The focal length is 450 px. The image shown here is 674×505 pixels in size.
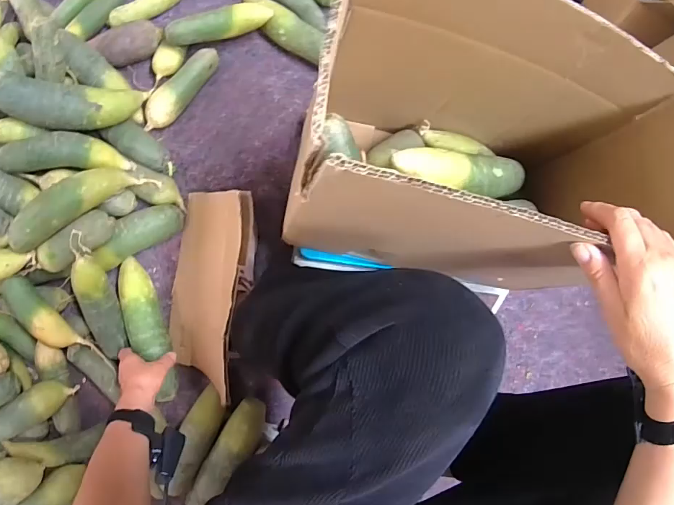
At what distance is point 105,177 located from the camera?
53.2cm

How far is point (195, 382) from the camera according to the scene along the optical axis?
64.5cm

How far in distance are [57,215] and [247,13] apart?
41.5 centimetres

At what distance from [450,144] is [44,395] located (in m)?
0.669

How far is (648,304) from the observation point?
229 mm

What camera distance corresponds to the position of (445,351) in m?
0.251

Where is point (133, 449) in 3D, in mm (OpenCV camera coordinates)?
(-205, 205, 390)

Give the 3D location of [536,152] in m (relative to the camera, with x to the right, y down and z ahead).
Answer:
(0.262, -0.127, 0.525)

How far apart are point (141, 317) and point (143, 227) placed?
13.2 cm

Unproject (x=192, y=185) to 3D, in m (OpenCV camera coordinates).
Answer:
(-0.226, -0.105, 0.664)

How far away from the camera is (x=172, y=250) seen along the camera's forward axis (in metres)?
0.653

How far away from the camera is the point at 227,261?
0.520m

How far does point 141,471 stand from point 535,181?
582mm

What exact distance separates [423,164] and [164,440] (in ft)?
1.396

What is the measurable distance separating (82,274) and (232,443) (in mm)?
325

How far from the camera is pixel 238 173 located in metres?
0.667

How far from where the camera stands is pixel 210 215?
57.4 centimetres

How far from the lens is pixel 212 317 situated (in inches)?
21.78
